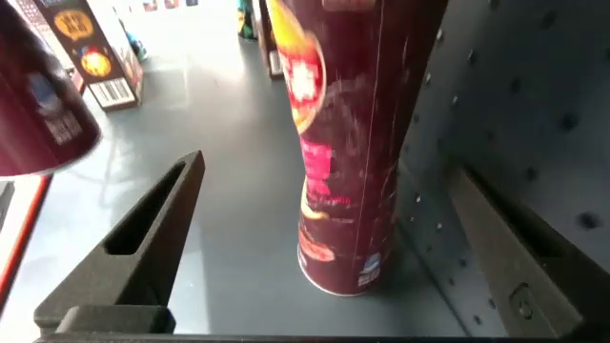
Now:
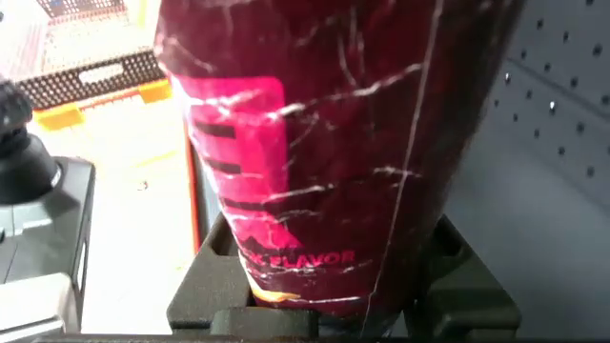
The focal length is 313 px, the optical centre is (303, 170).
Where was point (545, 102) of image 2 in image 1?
hidden
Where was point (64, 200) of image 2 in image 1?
out of view
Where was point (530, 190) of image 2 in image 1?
hidden
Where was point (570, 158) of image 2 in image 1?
hidden
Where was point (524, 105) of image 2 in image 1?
hidden
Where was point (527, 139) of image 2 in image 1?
hidden
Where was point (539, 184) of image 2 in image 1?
hidden
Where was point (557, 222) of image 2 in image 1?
hidden
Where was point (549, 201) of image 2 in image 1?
hidden
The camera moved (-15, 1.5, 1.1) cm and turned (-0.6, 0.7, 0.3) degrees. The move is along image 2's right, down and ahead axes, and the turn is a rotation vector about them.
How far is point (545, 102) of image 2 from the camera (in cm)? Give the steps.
Match in image 1: hidden, so can't triangulate
Depth ≈ 26.9 cm
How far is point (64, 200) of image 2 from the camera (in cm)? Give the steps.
Match in image 1: out of view, so can't triangulate
Depth ≈ 42.9 cm
